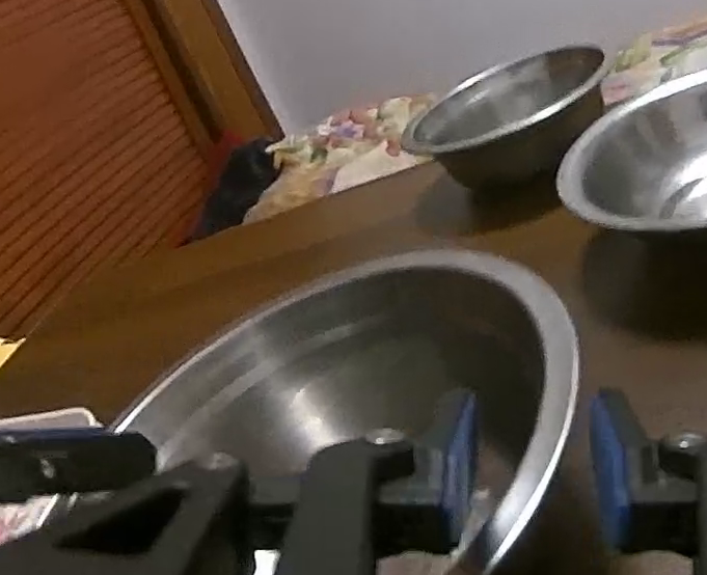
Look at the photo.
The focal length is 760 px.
Measured point to point, the surface at column 364, row 67 and the surface at column 103, row 129 are 125.3 cm apart.
In this photo, of the surface at column 364, row 67 and the surface at column 38, row 356, the more distant one is the surface at column 364, row 67.
The distance between the lens and the surface at column 205, row 266 is 55.9 cm.
Between the surface at column 142, row 354 and the surface at column 400, row 102, the object deeper in the scene is the surface at column 400, row 102.
